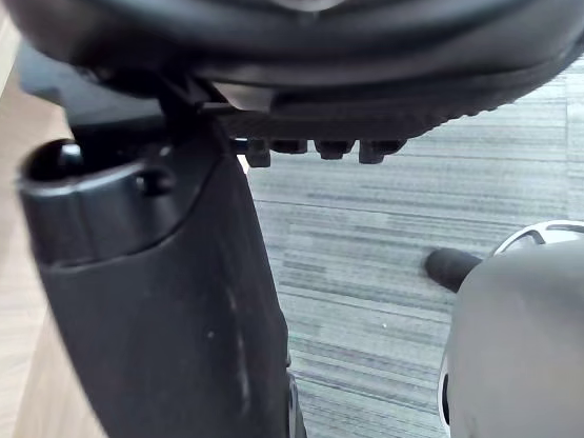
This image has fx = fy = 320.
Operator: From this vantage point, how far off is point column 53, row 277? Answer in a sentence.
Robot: I'd say 5.0 cm.
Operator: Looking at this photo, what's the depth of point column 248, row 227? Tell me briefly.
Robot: Depth: 7.5 cm.
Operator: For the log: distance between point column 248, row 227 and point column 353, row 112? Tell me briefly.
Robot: Roughly 3.4 cm in a straight line.
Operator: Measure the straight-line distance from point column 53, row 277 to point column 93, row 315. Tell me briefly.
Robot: Best guess: 0.9 cm.
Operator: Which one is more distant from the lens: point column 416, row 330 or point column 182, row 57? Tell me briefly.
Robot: Point column 416, row 330, by depth.
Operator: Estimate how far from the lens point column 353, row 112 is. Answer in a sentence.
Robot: It's about 6.4 cm away.
